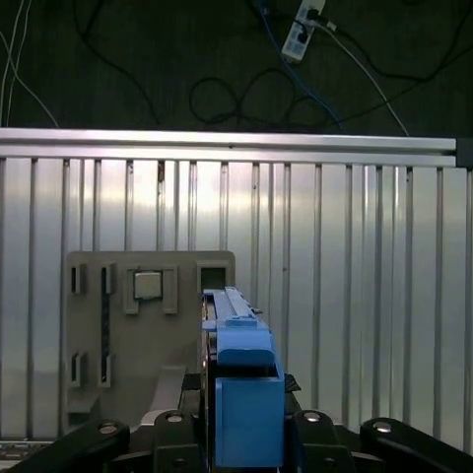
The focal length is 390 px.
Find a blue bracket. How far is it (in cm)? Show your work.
Location: (248, 399)
Edges: (216, 380), (282, 374)
Apparent span = √((282 - 216)² + (380 - 374)²) = 66 px
True span ≈ 2.0 cm
Distance from the camera = focal length · true span / apparent span = 390 · 2.0 / 66 = 11.8 cm
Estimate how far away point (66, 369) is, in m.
0.486
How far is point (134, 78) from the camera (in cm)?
133.6
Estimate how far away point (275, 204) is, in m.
0.498
